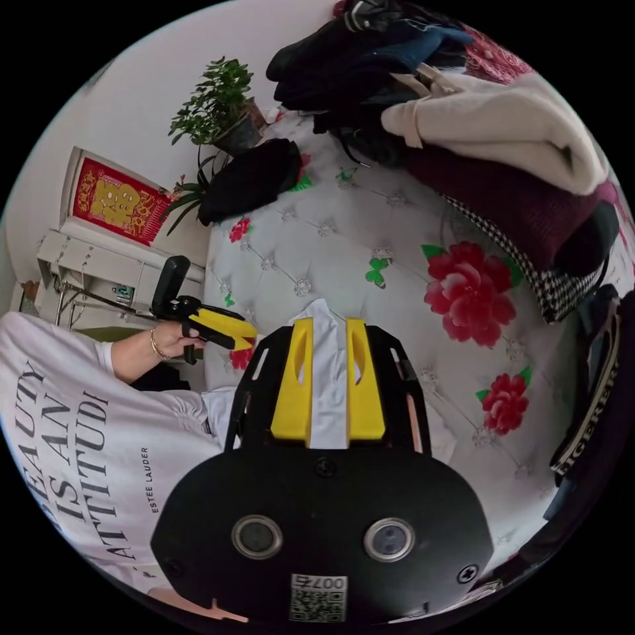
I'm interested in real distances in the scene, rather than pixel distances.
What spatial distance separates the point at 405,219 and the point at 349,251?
0.310 ft

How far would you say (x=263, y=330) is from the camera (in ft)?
0.983

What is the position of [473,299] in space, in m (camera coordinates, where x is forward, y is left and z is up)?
(0.171, -0.183, 0.029)

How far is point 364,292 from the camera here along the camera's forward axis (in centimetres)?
23.4

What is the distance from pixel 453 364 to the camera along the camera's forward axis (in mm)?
173

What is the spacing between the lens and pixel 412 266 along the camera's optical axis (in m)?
0.211

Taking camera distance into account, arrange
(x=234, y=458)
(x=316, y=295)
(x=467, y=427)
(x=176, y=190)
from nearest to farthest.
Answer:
(x=234, y=458), (x=467, y=427), (x=316, y=295), (x=176, y=190)

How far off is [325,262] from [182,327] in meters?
0.233

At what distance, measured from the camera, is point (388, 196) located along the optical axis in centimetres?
23.7

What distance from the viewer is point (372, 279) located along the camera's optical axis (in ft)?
0.760

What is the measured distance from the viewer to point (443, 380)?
0.573 feet

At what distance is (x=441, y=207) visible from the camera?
0.651ft

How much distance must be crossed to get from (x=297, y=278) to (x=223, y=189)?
35.4 centimetres

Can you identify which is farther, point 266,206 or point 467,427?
point 266,206

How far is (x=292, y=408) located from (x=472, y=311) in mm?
221

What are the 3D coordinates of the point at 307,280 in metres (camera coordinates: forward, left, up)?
(0.276, 0.016, 0.068)

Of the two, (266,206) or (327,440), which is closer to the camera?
(327,440)

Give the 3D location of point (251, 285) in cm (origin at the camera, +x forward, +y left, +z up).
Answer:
(33.1, 12.6, 7.4)

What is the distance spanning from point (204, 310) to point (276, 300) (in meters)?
0.115

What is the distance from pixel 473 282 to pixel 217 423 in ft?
1.534

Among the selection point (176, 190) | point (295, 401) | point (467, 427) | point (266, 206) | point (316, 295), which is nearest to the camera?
point (295, 401)

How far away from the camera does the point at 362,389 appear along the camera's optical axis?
0.235 feet

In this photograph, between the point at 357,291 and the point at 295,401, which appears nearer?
the point at 295,401
